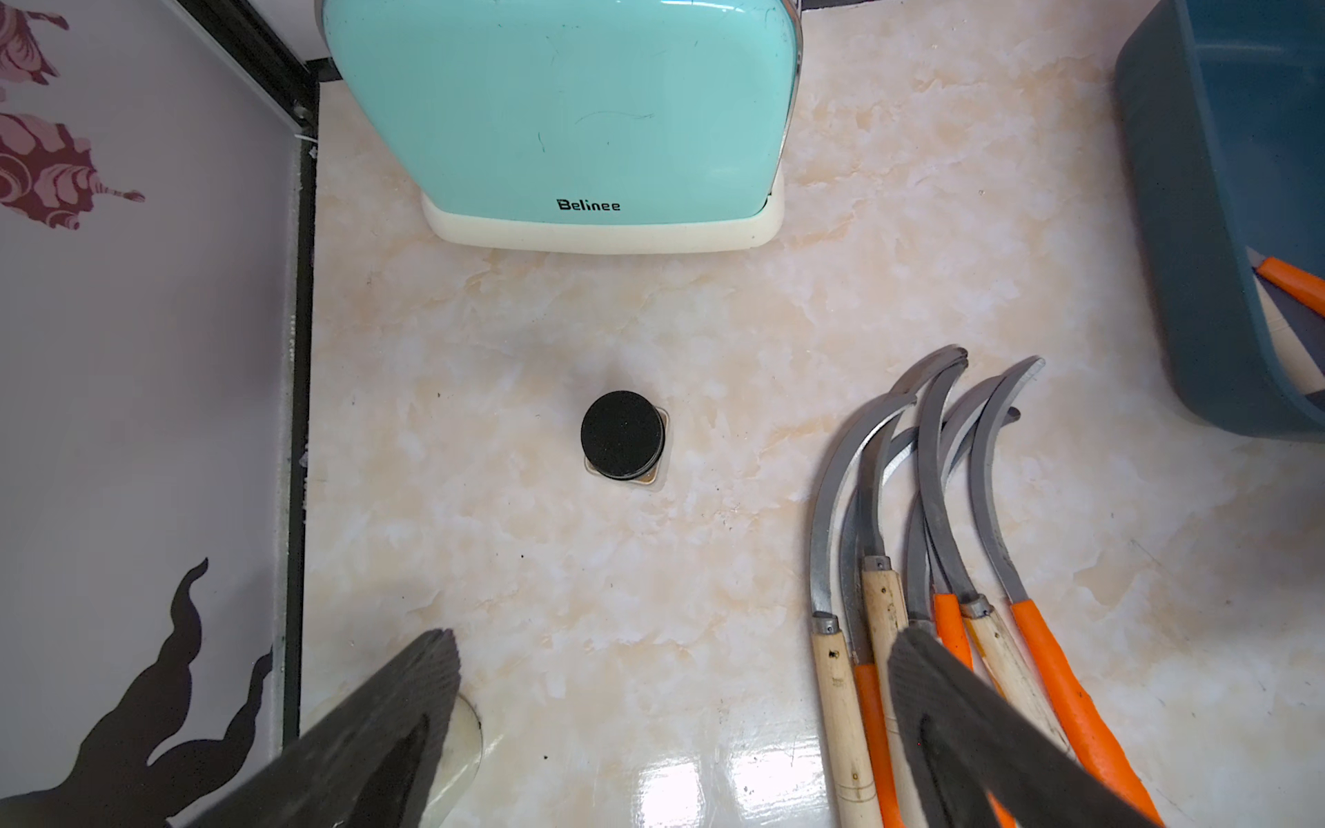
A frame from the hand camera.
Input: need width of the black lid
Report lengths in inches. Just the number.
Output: 1.6
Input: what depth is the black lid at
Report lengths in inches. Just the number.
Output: 9.3
